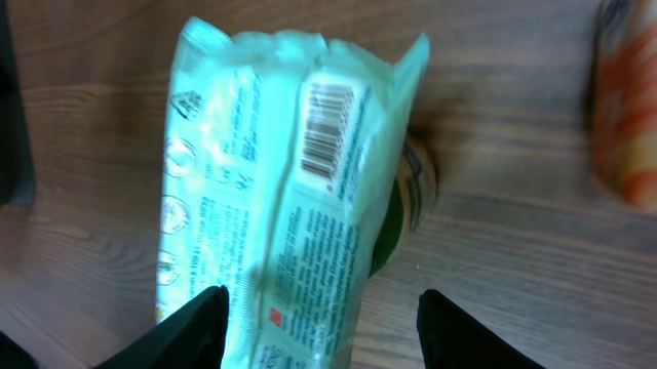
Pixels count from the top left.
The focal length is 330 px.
Does the ray from the fingers go within 5 cm of the orange pack? True or false?
=> false
Which way and how far, horizontally and vertically, to line the fingers up with the packet at <291, 104>? Roughly is fine. Reply in plain English.
=> Correction is 1 cm left and 5 cm up.
How far ahead along the tool axis is the packet at <291, 104> from the TCP? Roughly is fine. Reply in plain English.
=> The packet at <291, 104> is 2 cm ahead.
how much further does the gripper need to advance to be level with the orange pack
Roughly is fine. Reply in plain English.
=> Close to 3 cm.
